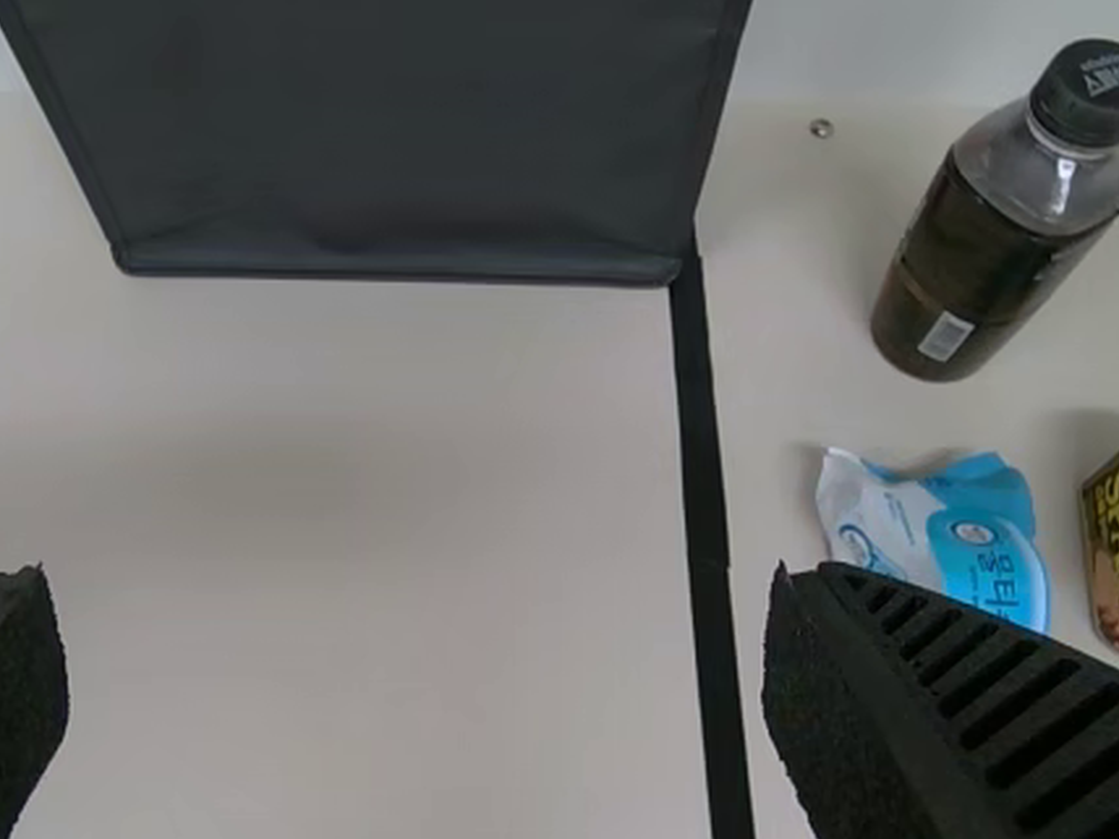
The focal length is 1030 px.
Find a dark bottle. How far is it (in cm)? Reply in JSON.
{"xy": [1028, 189], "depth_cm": 40.3}
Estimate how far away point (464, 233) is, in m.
0.510
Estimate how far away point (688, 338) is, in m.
0.523
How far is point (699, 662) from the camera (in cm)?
45.2
